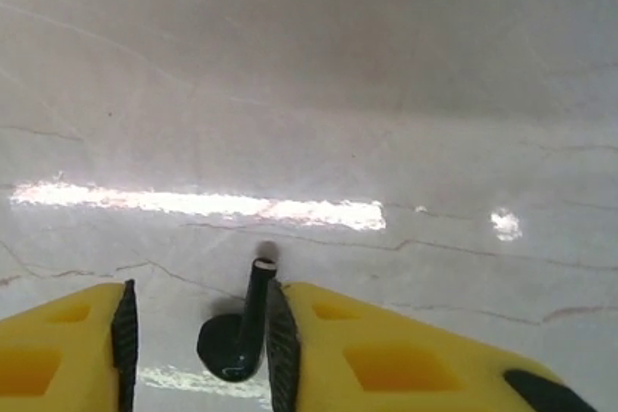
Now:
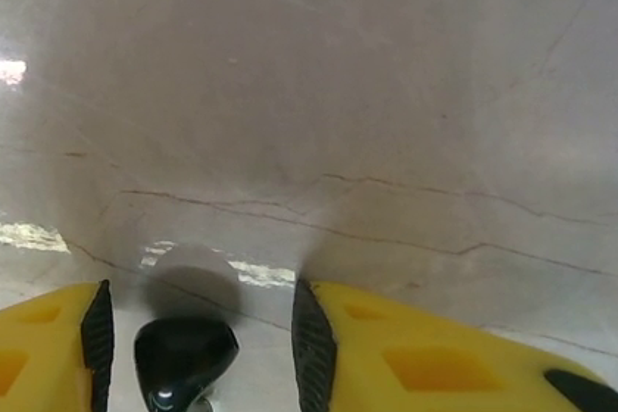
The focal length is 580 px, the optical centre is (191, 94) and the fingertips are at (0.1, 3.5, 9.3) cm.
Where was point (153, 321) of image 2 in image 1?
[210, 315]
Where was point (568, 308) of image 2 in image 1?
[485, 286]
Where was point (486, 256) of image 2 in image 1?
[413, 250]
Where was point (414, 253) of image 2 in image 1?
[366, 252]
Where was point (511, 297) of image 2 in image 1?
[443, 281]
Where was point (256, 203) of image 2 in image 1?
[261, 225]
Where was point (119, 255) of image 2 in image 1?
[185, 271]
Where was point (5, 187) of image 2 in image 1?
[114, 229]
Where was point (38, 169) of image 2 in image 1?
[133, 216]
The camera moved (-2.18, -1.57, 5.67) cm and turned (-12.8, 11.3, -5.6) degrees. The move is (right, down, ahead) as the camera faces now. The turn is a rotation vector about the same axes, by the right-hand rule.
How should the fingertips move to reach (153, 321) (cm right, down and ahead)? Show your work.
Match in image 1: (210, 315)
Lens distortion: small
With the camera's turn undone = (210, 315) rotated by (12.8, -11.3, 5.6) degrees = (82, 173)
Parallax in y = 173 - 321 = -148 px
Pixels from centre = 173 - 94 = 79 px
Depth = (focal length · move down - pixels from centre · move ahead) / parallax = (580 · (-1.57) - 79 · 5.67) / (-148) = (-910.6 - 447.93) / (-148) = -1358.53 / (-148) = 9.2 cm
Right of the camera = (x - centre x) · depth / focal length = (153 - 191) · 9.2 / 580 = -0.6 cm
Down from the camera = (y - centre y) · depth / focal length = (321 - 94) · 9.2 / 580 = 3.6 cm
Offset = (right, down, depth) - fingertips = (-0.6, 3.6, 9.2) - (0.1, 3.5, 9.3) = (-0.7, 0.1, -0.1) cm
Would the fingertips close on that exact spot? yes
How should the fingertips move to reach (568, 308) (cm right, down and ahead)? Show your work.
Match in image 1: (485, 286)
Lens distortion: small
With the camera's turn undone = (485, 286) rotated by (12.8, -11.3, 5.6) degrees = (331, 161)
Parallax in x = 331 - 568 = -237 px
Pixels from centre = 331 - 191 = 140 px
Depth = (focal length · move right - pixels from centre · move ahead) / parallax = (580 · (-2.18) - 140 · 5.67) / (-237) = (-1264.4 - 793.8) / (-237) = -2058.2 / (-237) = 8.7 cm
Right of the camera = (x - centre x) · depth / focal length = (568 - 191) · 8.7 / 580 = 5.7 cm
Down from the camera = (y - centre y) · depth / focal length = (308 - 94) · 8.7 / 580 = 3.2 cm
Offset = (right, down, depth) - fingertips = (5.7, 3.2, 8.7) - (0.1, 3.5, 9.3) = (5.6, -0.3, -0.6) cm
Would the fingertips close on that exact spot? no
